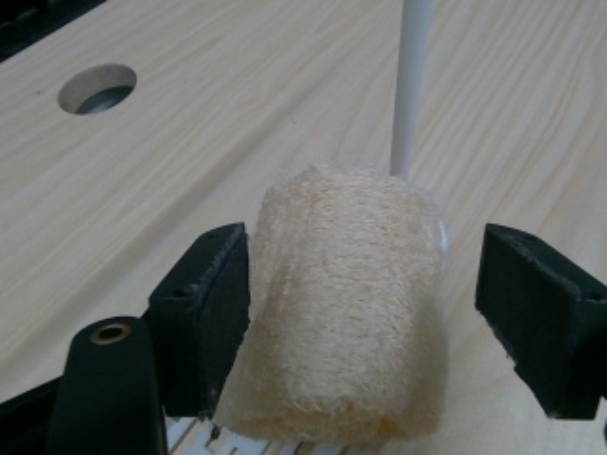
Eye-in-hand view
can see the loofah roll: yes
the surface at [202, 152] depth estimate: 8.9 inches
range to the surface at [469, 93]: 9.1 inches
